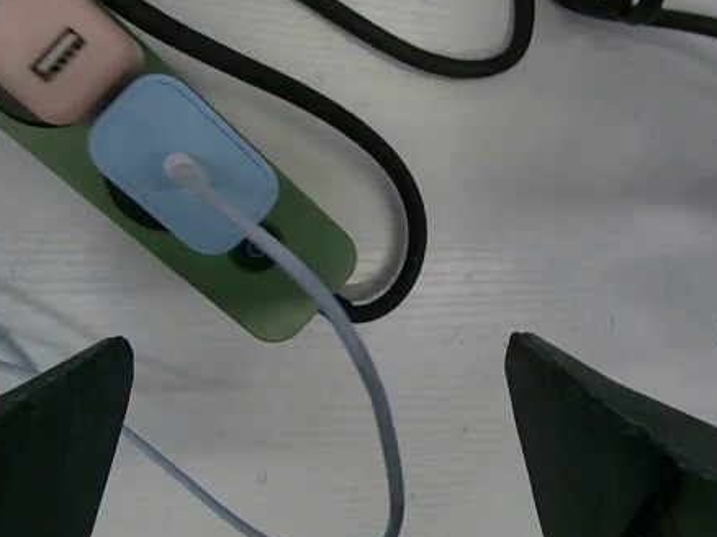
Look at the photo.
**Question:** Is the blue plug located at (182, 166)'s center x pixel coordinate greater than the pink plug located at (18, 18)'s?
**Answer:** yes

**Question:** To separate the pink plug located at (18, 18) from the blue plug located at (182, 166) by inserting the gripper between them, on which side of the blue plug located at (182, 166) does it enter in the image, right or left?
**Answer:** left

